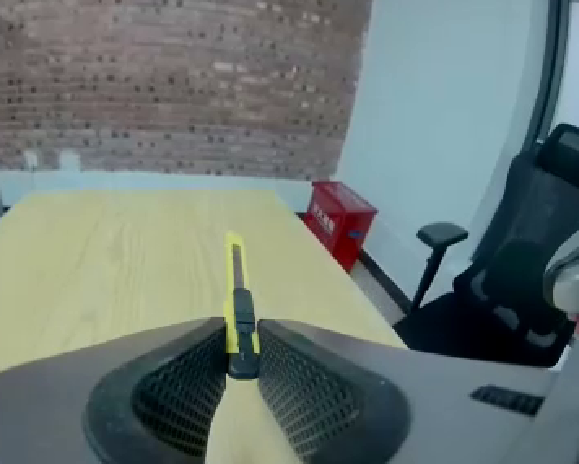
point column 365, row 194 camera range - 177.7 centimetres
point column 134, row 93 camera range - 112.5 centimetres
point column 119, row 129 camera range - 120.3 centimetres
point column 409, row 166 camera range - 140.1 centimetres
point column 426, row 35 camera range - 107.9 centimetres
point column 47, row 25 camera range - 66.3 centimetres
